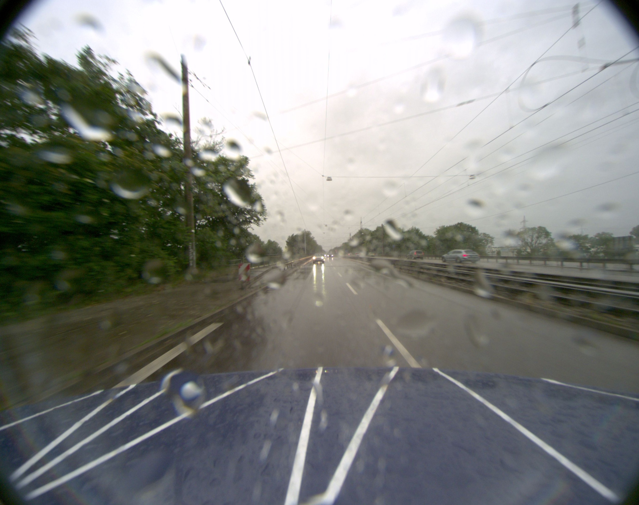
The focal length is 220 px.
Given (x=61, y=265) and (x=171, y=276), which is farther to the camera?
(x=171, y=276)

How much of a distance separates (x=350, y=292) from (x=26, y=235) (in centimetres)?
933

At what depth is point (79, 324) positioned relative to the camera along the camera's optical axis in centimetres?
531

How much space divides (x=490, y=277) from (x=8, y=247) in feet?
57.5

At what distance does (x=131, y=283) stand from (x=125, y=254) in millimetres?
2154

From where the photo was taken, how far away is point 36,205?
523 centimetres

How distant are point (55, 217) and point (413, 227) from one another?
8008 centimetres

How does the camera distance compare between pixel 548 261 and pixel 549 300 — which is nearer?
pixel 549 300

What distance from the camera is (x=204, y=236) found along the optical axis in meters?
13.4

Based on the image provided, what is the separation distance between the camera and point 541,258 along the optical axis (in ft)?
77.0

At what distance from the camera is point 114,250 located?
7250mm

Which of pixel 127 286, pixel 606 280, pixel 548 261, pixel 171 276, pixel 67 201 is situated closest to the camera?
pixel 67 201

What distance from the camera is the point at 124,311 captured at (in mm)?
6544

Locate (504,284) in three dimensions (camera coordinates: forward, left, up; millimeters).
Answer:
(9630, -7894, -1256)

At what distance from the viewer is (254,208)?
19.2m

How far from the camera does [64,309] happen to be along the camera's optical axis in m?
6.35

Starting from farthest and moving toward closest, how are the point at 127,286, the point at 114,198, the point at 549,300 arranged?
the point at 127,286 > the point at 549,300 > the point at 114,198

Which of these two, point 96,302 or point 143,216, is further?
point 143,216

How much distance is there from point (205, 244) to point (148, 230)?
3113 mm

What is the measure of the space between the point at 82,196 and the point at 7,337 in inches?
138

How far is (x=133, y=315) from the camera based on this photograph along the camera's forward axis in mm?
6060

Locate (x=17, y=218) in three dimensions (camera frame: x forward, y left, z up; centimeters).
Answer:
(489, 661, 79)

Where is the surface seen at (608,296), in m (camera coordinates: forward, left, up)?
(6.87, -8.82, -1.27)
